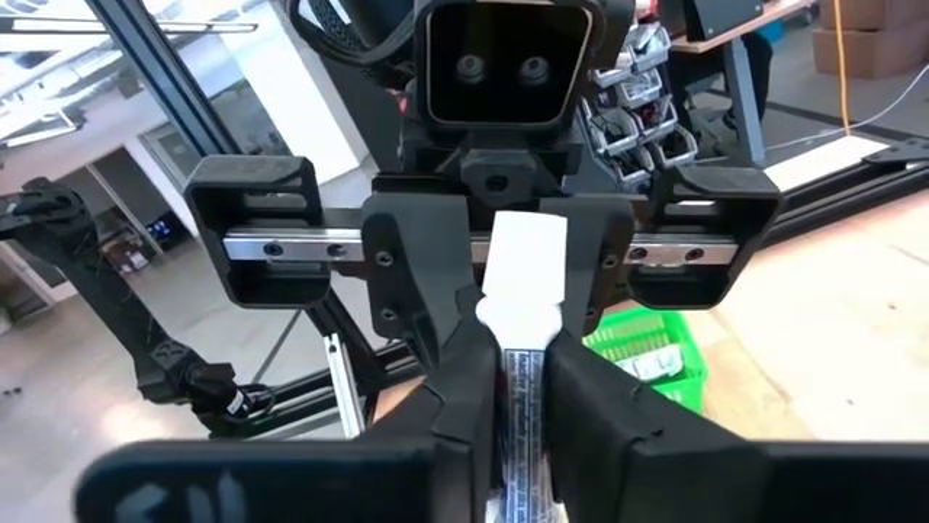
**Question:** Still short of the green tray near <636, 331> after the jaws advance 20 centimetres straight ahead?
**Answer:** Yes.

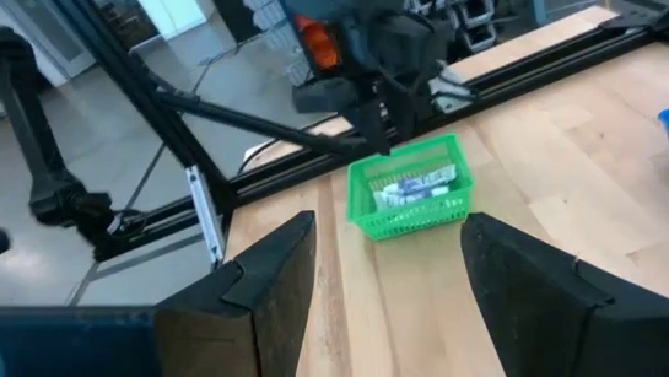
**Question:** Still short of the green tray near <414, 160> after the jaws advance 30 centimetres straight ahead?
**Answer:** Yes.

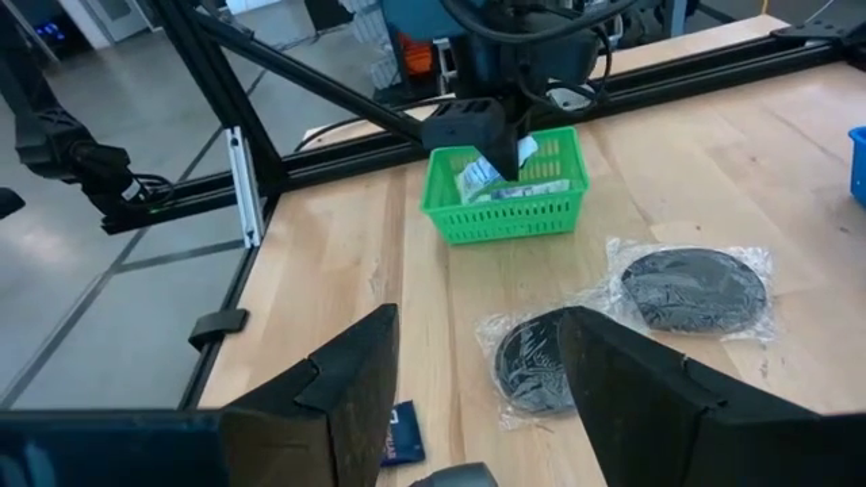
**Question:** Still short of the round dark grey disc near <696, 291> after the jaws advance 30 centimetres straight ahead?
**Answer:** No.

